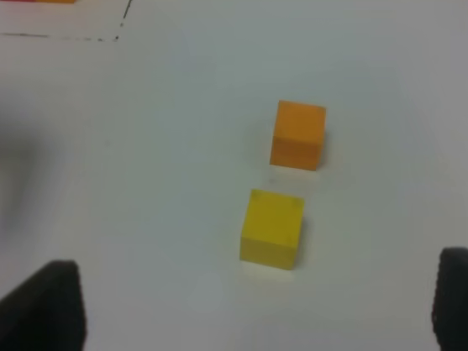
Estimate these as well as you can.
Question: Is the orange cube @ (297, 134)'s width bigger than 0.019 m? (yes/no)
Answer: Yes

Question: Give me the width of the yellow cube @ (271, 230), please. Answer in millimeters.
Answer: My estimate is 41 mm.

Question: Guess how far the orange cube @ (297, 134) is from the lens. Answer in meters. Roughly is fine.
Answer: 0.42 m from the camera.

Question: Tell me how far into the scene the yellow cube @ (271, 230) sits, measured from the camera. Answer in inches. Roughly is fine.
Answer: It's roughly 14 in from the lens.

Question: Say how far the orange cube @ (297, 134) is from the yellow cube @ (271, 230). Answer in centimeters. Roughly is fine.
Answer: Estimated: 9 cm.

